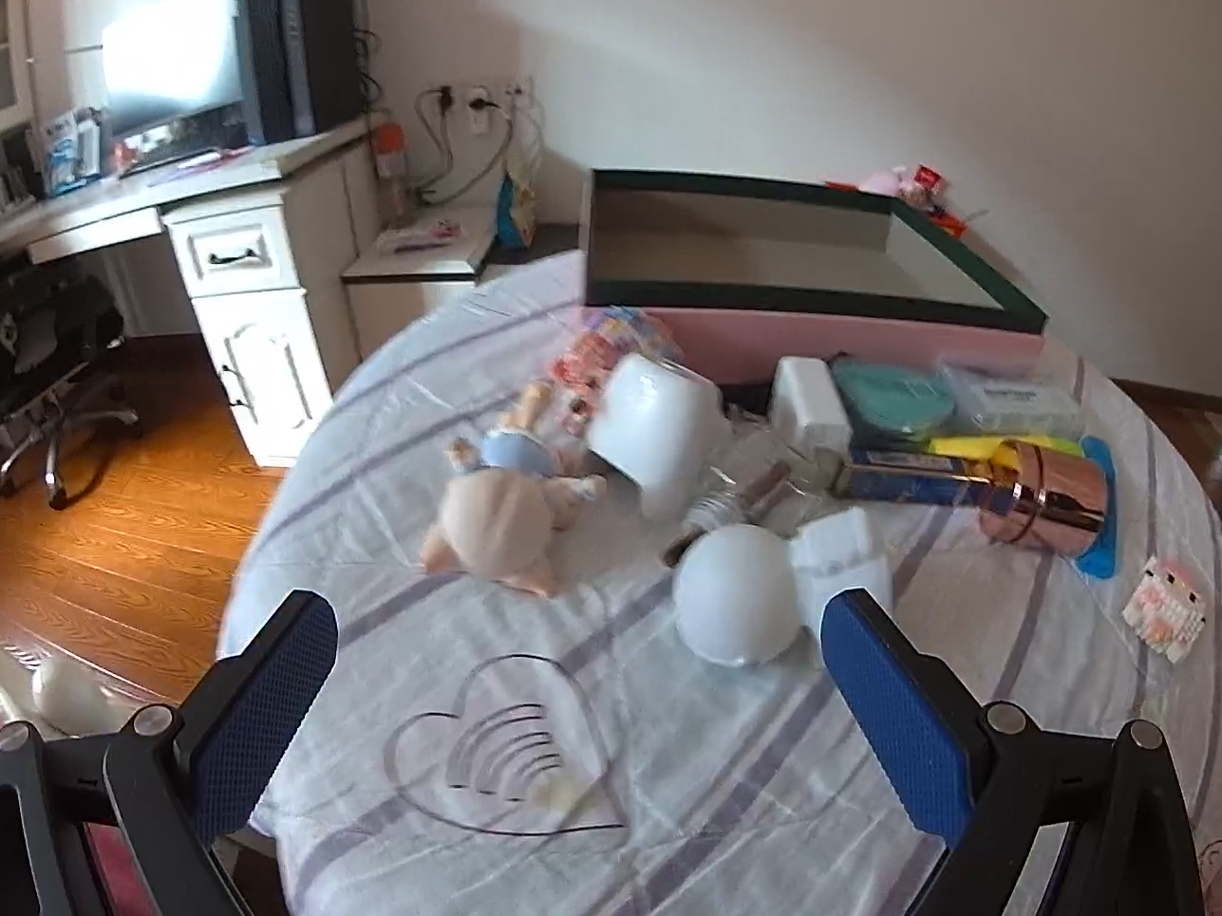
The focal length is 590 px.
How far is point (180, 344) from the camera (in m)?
1.778
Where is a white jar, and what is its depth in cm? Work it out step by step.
Location: (655, 434)
Opposite edges: (599, 399), (711, 470)
Apparent size = sqrt((711 - 599)**2 + (470 - 399)**2) = 133 px
Physical size ~ 5.3 cm
Depth = focal length * physical size / apparent size = 590 * 5.3 / 133 = 23.5 cm
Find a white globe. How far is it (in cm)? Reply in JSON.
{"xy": [736, 595], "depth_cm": 16.0}
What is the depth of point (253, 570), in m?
0.205
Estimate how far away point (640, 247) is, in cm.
44.3
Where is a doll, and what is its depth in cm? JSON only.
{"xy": [498, 510], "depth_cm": 19.1}
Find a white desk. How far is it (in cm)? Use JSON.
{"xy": [228, 201], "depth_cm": 89.0}
